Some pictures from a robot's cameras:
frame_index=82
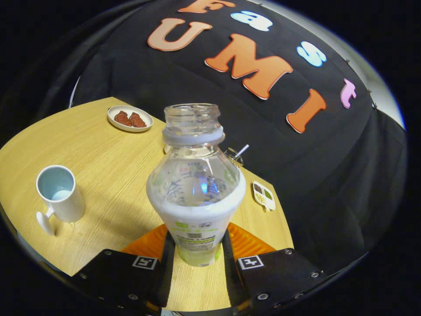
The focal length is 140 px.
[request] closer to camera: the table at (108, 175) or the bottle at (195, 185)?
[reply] the bottle
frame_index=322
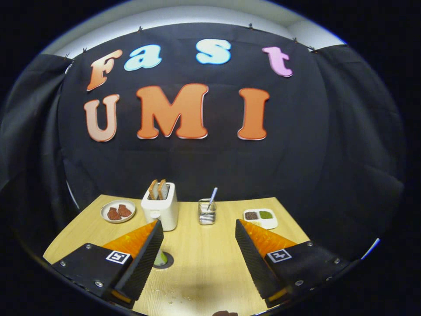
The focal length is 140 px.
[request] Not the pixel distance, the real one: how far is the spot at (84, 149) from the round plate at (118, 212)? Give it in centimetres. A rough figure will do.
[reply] 56cm
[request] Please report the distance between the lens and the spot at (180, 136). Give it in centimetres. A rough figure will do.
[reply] 67cm
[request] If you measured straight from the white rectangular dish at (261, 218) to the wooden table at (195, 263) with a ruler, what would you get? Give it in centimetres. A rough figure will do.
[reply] 36cm
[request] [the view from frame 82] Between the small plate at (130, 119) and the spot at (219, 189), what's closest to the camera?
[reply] the spot at (219, 189)
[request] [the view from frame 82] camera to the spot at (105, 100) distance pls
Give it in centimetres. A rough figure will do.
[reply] 58cm
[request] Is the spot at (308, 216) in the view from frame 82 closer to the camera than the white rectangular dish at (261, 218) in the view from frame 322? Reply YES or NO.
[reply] NO
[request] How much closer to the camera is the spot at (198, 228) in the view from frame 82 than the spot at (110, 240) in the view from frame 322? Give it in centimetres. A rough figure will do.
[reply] 31cm
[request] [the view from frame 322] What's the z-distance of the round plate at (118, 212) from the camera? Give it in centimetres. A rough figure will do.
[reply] 55cm
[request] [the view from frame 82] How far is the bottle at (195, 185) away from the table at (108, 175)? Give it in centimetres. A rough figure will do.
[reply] 33cm
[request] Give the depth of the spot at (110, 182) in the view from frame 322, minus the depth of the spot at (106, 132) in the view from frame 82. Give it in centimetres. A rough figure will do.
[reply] 35cm
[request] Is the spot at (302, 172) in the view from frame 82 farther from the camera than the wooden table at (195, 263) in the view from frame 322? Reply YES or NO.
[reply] YES
